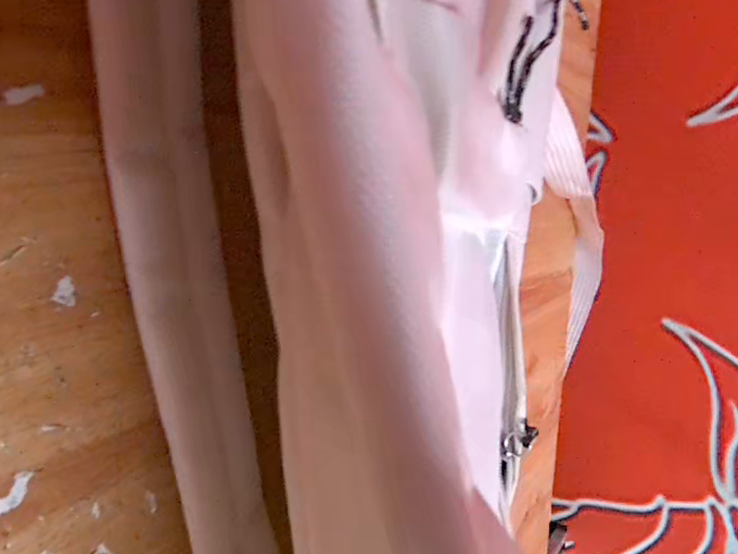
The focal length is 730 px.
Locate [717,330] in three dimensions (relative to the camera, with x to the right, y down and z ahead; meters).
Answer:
(0.295, 0.044, 0.663)

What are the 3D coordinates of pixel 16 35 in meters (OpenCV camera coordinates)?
(-0.075, -0.048, 0.148)

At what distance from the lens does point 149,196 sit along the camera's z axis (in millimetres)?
183

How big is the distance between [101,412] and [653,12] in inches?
24.26

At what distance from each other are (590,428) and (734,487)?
0.123 meters

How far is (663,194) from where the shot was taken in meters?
0.670

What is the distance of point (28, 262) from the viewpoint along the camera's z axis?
0.157 meters

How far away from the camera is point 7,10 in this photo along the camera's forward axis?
145mm

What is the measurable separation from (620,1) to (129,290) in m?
0.601

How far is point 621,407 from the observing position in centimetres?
70.8

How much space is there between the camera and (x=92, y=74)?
0.545 feet

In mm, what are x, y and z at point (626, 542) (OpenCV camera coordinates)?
(239, 235, 721)

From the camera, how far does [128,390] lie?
0.189 meters

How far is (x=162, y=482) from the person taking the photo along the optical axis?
8.06 inches

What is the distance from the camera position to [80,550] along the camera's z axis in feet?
0.589

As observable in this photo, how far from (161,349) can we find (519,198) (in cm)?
22.0
